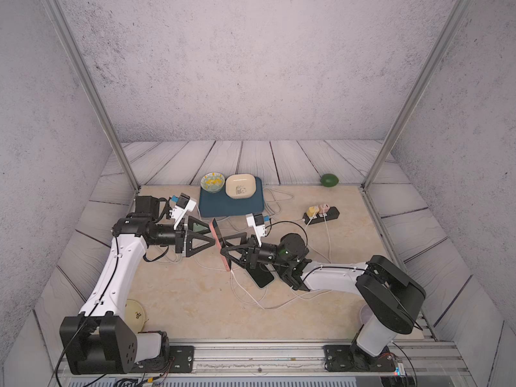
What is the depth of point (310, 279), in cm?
61.8
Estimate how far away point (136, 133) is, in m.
1.047
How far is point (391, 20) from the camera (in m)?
0.754
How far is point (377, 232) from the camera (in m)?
1.072
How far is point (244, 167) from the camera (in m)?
1.194
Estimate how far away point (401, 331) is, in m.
0.460
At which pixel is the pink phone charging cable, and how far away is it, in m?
(301, 299), 0.865 m
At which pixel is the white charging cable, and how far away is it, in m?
(260, 295), 0.879 m
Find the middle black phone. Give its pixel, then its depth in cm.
(259, 273), 90.6 cm
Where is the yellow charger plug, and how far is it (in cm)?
(312, 211), 105.2 cm
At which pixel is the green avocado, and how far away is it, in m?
(327, 180), 1.210 m
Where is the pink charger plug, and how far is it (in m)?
(324, 208), 1.049 m
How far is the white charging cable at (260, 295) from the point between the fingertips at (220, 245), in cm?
31.4
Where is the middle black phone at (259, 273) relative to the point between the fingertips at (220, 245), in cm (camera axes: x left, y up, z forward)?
-13.0, -14.1, 21.8
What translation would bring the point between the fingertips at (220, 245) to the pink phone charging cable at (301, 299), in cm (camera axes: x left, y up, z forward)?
-27.4, -22.0, 17.8
